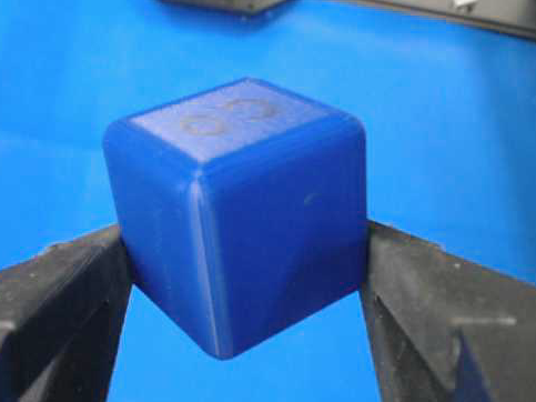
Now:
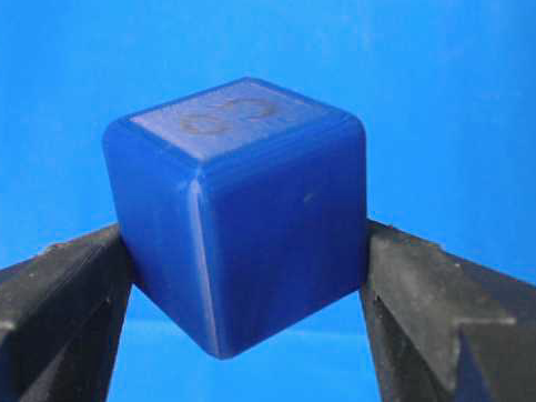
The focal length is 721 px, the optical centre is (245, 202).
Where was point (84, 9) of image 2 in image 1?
hidden
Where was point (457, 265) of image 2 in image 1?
on the gripper
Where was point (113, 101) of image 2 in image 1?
hidden
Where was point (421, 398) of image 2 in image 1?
on the gripper
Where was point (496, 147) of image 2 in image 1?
out of view
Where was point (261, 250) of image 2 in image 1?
moved
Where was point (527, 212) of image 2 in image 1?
out of view
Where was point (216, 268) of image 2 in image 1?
moved
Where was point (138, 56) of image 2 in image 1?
hidden
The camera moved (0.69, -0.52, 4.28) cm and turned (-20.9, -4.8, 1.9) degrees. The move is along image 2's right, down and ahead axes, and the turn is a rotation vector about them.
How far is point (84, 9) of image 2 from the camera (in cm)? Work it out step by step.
Same point in image 1: hidden, so can't triangulate
Depth by eye ≈ 41.7 cm
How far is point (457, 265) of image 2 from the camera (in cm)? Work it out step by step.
Same point in image 1: it moves with the camera, so can't triangulate
Depth by eye ≈ 11.4 cm
